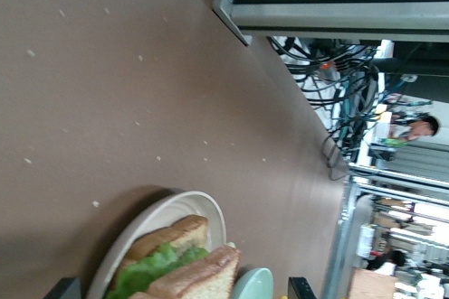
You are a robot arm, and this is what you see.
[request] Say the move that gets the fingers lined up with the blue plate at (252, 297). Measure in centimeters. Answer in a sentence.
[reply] To line the gripper up with the blue plate, it should move 8.2 centimeters to the right and 21.1 centimeters down.
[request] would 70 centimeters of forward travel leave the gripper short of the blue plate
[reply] nope
